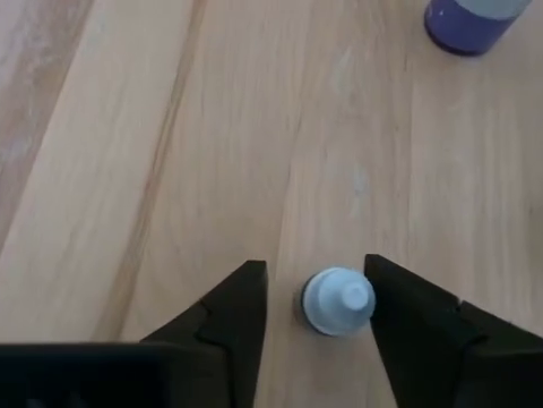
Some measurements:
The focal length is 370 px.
Prompt: Is the purple bottle seen at column 473, row 23 on the right-hand or left-hand side of the tiny food coloring bottle seen at column 338, row 300 in this picture?
A: left B: right
Response: B

Prompt: In the picture, does the path from the purple bottle seen at column 473, row 23 to the tiny food coloring bottle seen at column 338, row 300 go down or up?
A: up B: down
Response: B

Prompt: If the robot picked up the purple bottle seen at column 473, row 23 and carried it to the tiny food coloring bottle seen at column 338, row 300, would that object end up farther from the camera or closer to it than where it started?
A: closer B: farther
Response: A

